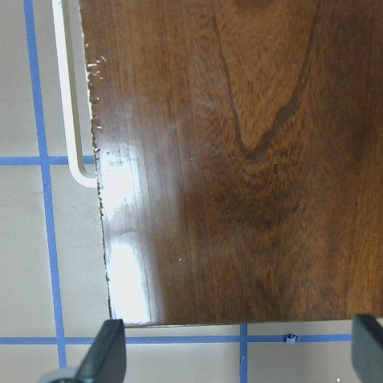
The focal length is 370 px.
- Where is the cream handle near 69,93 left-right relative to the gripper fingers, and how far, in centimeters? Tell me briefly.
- Estimate: 11.7 cm to the left.
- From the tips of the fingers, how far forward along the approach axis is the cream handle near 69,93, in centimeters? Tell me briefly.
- Around 13.3 cm to go.
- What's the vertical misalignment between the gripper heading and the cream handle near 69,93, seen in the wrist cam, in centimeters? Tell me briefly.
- Approximately 11.7 cm up.
